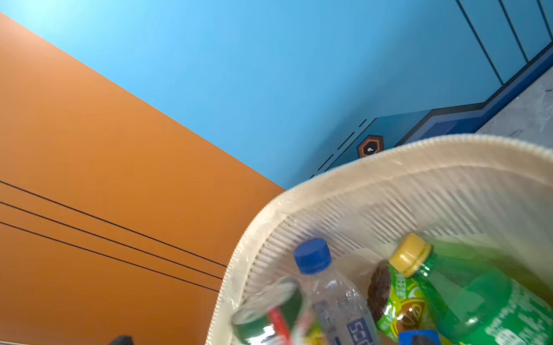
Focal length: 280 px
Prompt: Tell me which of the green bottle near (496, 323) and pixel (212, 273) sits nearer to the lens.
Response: The green bottle near (496, 323).

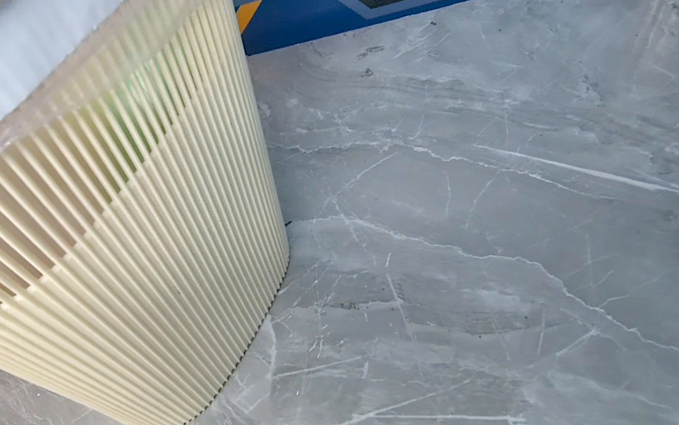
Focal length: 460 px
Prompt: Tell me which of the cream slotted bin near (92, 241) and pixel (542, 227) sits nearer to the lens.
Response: The cream slotted bin near (92, 241).

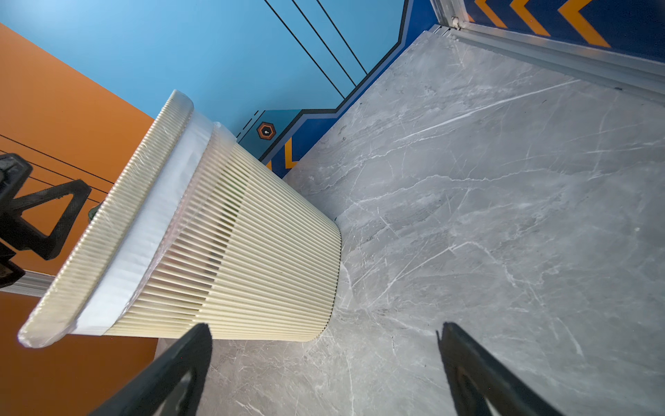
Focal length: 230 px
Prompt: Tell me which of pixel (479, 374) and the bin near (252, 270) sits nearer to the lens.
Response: Pixel (479, 374).

